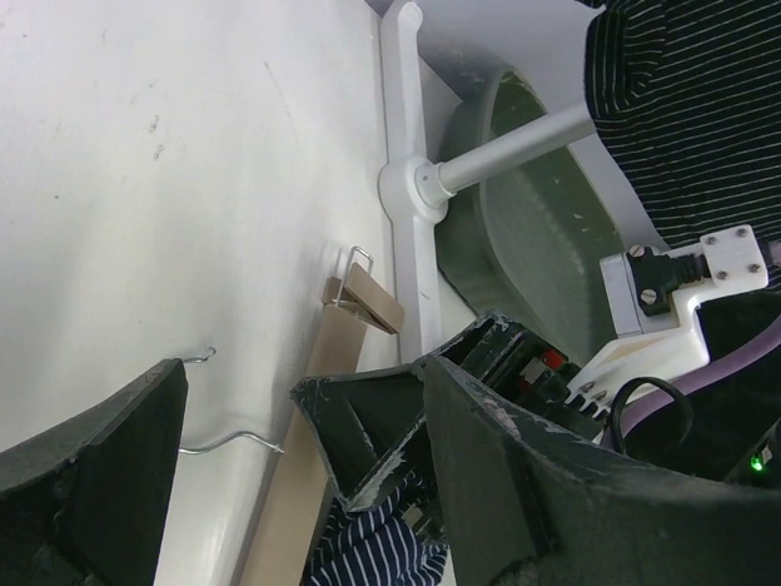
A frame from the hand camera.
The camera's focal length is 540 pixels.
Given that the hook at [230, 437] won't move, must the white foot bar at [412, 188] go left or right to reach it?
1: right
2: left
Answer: 2
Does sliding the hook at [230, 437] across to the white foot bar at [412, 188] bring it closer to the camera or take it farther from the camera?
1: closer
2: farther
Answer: 2
